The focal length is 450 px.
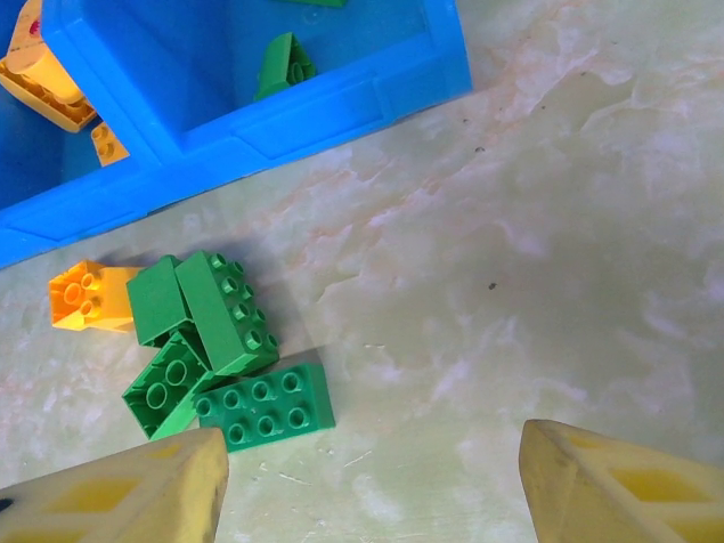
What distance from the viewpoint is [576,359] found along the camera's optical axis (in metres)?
0.19

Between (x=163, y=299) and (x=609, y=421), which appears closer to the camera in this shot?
(x=609, y=421)

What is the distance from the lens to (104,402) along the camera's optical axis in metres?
0.27

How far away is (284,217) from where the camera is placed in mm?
257

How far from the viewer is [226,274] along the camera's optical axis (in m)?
0.24

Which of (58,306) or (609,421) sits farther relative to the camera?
(58,306)

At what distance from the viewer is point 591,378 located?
184 millimetres

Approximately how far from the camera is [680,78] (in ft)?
0.66

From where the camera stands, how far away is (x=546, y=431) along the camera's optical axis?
0.08m

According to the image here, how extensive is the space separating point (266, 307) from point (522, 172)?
15.1cm

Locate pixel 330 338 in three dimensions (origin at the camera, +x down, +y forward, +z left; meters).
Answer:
(0.034, 0.228, 0.016)

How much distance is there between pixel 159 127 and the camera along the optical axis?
208 millimetres

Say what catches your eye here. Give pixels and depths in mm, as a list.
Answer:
- loose green legos (230, 363): 208 mm

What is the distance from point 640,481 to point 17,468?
1.128 ft

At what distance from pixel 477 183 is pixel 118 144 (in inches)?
8.96

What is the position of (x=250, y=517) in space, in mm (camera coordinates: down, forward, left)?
(122, 218, 55)

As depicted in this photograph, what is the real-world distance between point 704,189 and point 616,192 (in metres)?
0.03

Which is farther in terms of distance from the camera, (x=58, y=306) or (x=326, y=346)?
(x=58, y=306)
